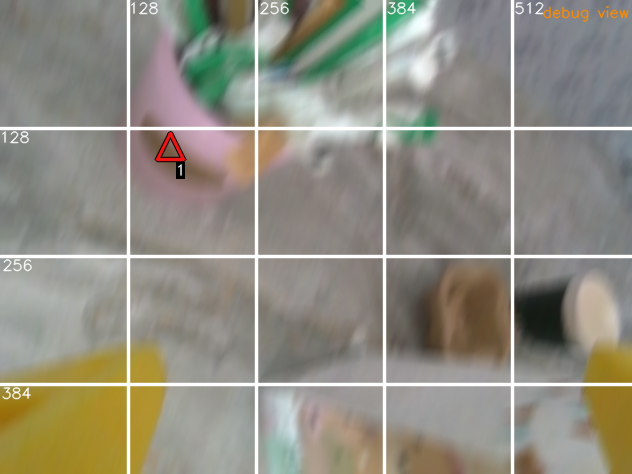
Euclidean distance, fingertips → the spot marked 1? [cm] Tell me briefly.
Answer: Looks like 20.9cm.
